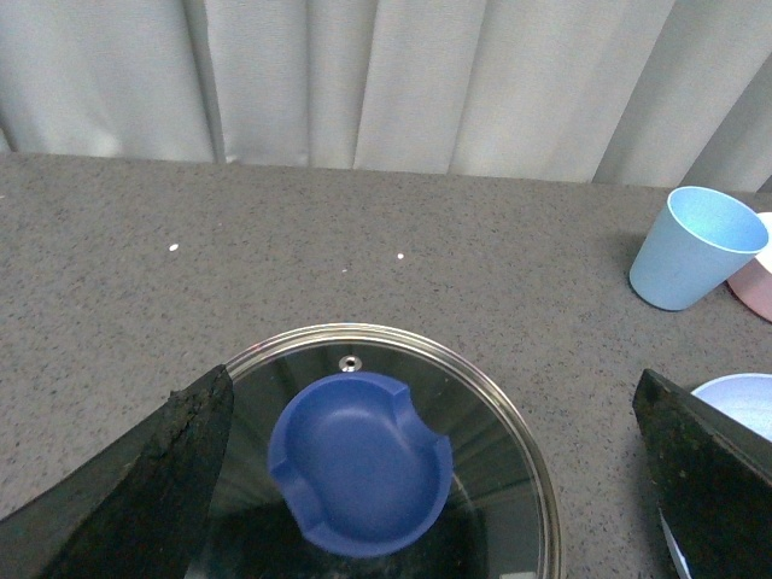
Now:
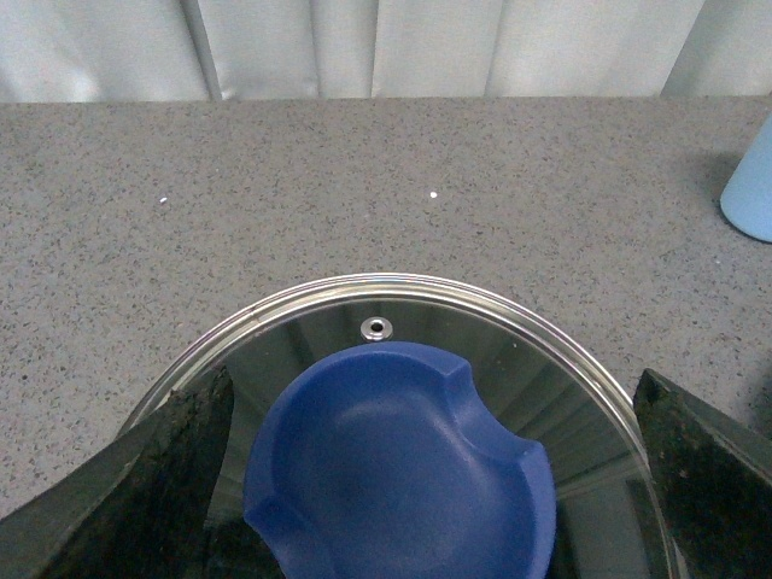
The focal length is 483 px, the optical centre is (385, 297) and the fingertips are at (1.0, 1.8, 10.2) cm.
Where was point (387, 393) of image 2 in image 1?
[356, 404]
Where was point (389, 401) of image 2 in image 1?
[356, 409]
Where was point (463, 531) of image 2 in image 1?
[397, 487]
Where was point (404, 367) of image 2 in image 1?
[367, 388]
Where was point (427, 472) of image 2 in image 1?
[378, 451]
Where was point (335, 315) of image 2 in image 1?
[318, 353]
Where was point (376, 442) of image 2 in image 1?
[348, 433]
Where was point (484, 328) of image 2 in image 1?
[428, 368]
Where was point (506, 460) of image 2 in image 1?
[426, 446]
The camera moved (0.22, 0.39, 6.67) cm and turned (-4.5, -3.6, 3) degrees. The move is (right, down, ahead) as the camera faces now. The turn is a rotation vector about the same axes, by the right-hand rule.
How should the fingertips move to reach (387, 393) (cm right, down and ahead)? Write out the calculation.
In image 1: (356, 404)
Lens distortion: small
Corrected for the turn = (356, 404) rotated by (4.5, 3.6, -3) degrees = (391, 365)
Parallax in y = 365 - 393 = -28 px
Pixels from centre = 365 - 297 = 68 px
Depth = (focal length · move down - pixels from centre · move ahead) / parallax = (483 · 0.39 - 68 · 6.67) / (-28) = (188.37 - 453.56) / (-28) = -265.19 / (-28) = 9.5 cm
Right of the camera = (x - centre x) · depth / focal length = (387 - 385) · 9.5 / 483 = 0.0 cm
Down from the camera = (y - centre y) · depth / focal length = (393 - 297) · 9.5 / 483 = 1.9 cm
From the fingertips = (right, down, depth) - fingertips = (0.0, 1.9, 9.5) - (1.0, 1.8, 10.2) = (-1.0, 0.1, -0.7) cm
Is that point where the fingertips would close? yes
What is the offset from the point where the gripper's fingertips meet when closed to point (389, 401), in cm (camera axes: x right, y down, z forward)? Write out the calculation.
In image 1: (356, 409)
Lens distortion: small
Corrected for the turn = (356, 409) rotated by (4.5, 3.6, -3) degrees = (391, 370)
Parallax in y = 370 - 401 = -31 px
Pixels from centre = 370 - 297 = 73 px
Depth = (focal length · move down - pixels from centre · move ahead) / parallax = (483 · 0.39 - 73 · 6.67) / (-31) = (188.37 - 486.91) / (-31) = -298.54 / (-31) = 9.6 cm
Right of the camera = (x - centre x) · depth / focal length = (389 - 385) · 9.6 / 483 = 0.1 cm
Down from the camera = (y - centre y) · depth / focal length = (401 - 297) · 9.6 / 483 = 2.1 cm
From the fingertips = (right, down, depth) - fingertips = (0.1, 2.1, 9.6) - (1.0, 1.8, 10.2) = (-0.9, 0.3, -0.6) cm
Is that point where the fingertips would close? yes
